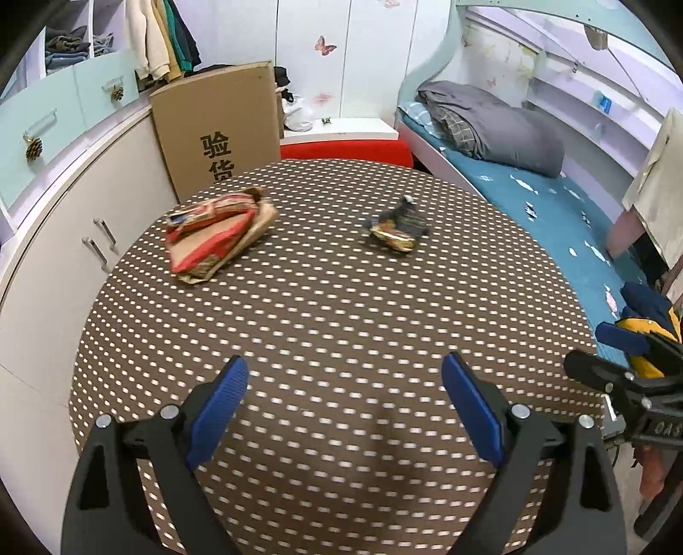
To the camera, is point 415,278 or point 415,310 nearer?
point 415,310

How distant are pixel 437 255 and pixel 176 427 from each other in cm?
25.2

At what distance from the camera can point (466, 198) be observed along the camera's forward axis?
0.33 metres

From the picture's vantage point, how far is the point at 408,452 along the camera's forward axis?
0.14 metres

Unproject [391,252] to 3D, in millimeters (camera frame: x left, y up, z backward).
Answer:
(-46, 32, -251)

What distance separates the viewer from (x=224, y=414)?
0.08m

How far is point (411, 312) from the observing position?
8.29 inches

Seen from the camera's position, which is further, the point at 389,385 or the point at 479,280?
the point at 479,280

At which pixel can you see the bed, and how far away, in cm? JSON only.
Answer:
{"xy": [555, 205], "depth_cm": 94.5}

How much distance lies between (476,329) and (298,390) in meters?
0.15

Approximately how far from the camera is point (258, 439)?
0.474ft

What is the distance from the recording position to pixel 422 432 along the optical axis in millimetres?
152

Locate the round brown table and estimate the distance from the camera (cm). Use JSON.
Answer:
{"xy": [341, 308], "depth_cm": 21.0}

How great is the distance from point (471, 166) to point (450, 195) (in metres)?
0.93

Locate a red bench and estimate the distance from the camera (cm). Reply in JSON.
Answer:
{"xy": [345, 149], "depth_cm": 125.6}

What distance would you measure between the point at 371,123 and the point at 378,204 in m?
1.40

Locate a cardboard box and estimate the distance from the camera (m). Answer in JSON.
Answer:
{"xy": [217, 127], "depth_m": 0.717}

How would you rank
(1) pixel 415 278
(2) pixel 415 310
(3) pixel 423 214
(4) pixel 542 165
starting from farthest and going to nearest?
(4) pixel 542 165, (3) pixel 423 214, (1) pixel 415 278, (2) pixel 415 310

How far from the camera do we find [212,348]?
0.592 feet

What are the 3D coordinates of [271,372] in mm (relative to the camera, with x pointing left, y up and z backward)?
(51, -62, -174)

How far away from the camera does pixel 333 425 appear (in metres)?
0.15

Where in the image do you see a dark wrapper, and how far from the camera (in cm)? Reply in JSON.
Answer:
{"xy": [399, 226], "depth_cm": 25.6}
